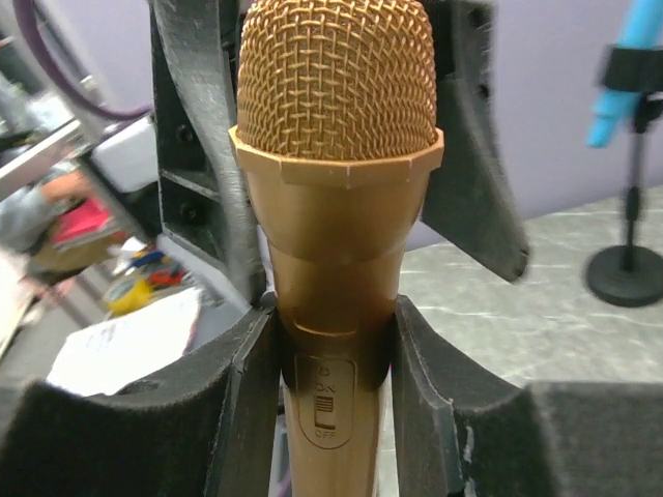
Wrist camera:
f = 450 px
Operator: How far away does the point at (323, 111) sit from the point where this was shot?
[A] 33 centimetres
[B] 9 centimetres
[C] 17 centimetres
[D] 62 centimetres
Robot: B
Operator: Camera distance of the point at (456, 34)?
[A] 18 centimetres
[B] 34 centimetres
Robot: A
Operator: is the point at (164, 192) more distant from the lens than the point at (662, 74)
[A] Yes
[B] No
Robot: B
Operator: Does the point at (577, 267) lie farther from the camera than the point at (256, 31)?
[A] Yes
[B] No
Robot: A
